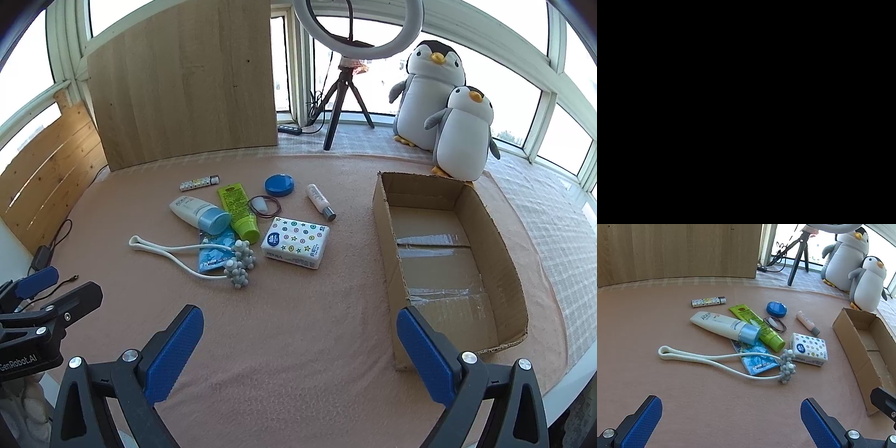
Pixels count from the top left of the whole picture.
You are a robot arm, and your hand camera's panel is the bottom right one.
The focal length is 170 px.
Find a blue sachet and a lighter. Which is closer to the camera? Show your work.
Blue sachet: at (756, 361), depth ~ 29.9 cm
Lighter: at (708, 301), depth ~ 38.9 cm
Comparison: 29.9 < 38.9
Closer to the camera: blue sachet
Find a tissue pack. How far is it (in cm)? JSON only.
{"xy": [809, 349], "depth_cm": 30.0}
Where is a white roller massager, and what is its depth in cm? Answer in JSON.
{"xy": [712, 359], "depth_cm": 29.7}
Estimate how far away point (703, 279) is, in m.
0.48
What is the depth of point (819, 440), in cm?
7.6
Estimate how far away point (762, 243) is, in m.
0.51
